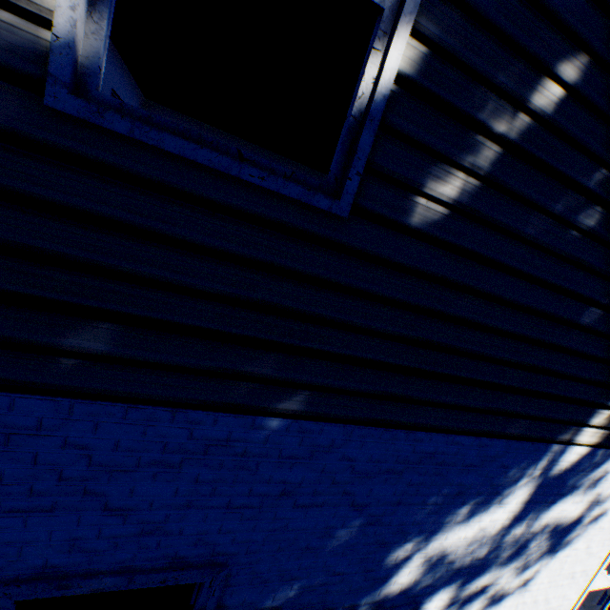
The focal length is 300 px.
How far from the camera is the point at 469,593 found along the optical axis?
254cm

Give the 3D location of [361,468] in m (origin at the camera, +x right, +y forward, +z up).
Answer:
(0.32, 1.74, -0.93)

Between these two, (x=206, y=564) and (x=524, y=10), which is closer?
(x=524, y=10)

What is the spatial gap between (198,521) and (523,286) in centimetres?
211

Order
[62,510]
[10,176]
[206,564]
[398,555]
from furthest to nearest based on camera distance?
[398,555], [206,564], [62,510], [10,176]

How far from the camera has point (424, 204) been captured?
136 cm

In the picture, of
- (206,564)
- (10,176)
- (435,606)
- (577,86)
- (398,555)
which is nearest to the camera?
(10,176)

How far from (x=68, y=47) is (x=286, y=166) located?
34.4 ft

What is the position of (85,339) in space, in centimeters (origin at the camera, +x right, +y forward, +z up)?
(-81, 112, -13)

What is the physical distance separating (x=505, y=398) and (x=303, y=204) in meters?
1.77

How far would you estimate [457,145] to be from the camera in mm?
1324

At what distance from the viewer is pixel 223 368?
1.32 meters

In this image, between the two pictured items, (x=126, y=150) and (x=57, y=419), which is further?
(x=57, y=419)

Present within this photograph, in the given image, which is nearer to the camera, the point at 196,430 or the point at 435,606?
the point at 196,430

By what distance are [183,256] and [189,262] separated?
0.03 m

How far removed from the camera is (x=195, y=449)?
54.9 inches

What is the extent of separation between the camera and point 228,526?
158 centimetres

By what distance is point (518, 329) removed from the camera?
1771mm

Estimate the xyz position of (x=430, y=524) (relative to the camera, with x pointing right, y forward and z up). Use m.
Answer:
(0.86, 2.09, -1.51)

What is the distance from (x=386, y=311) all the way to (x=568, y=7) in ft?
4.86

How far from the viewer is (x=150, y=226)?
1.08 metres

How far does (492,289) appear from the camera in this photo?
1624 mm

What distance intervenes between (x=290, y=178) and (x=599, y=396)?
8.86 ft
